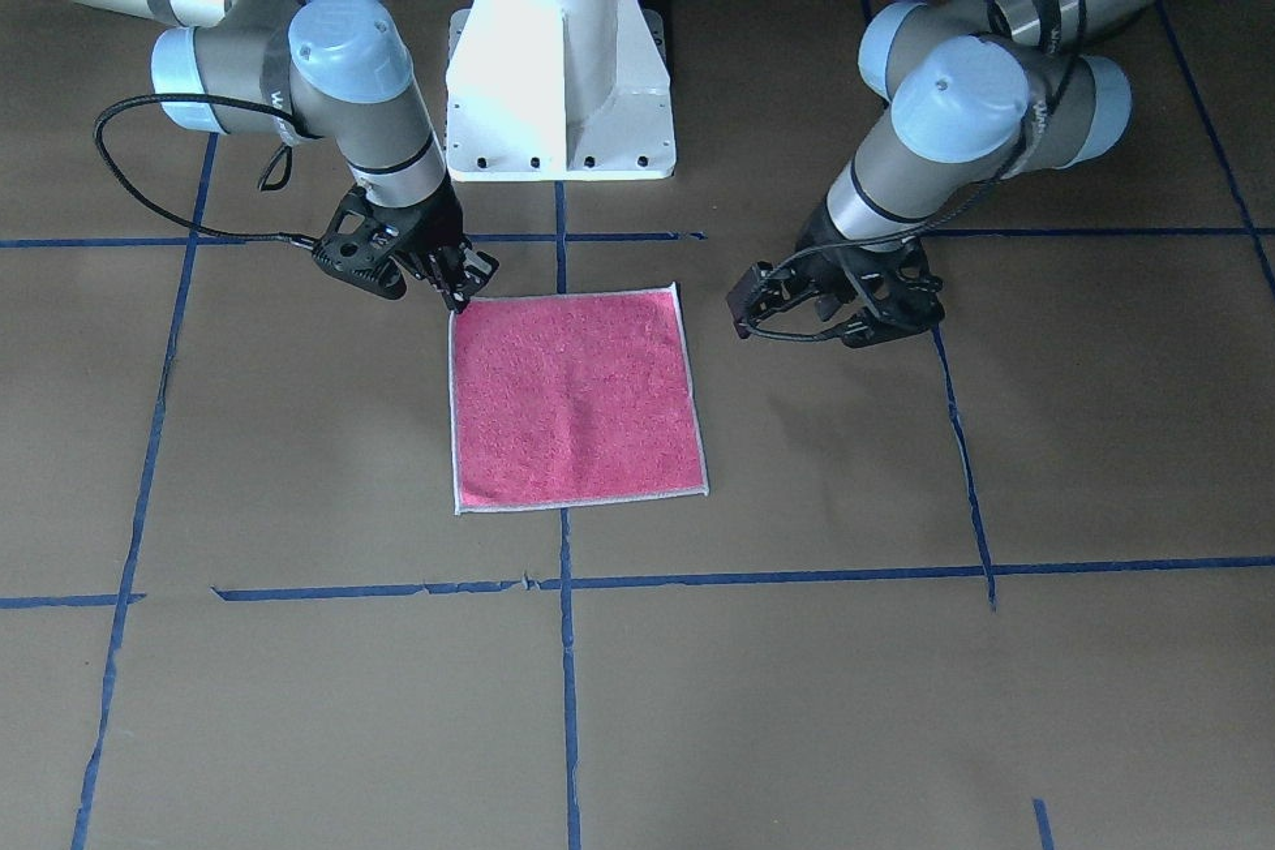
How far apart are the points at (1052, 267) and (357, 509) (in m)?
0.797
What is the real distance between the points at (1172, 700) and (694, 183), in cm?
71.5
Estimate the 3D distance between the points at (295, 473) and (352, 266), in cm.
23.6
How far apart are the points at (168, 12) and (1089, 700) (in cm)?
99.8
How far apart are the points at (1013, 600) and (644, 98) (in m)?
0.697
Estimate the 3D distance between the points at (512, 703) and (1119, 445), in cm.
66.0
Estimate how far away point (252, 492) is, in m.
0.857
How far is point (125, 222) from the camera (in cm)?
97.7
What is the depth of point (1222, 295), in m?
1.011
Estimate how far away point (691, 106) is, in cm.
107.8
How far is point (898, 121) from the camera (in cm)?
60.4
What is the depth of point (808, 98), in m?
1.104
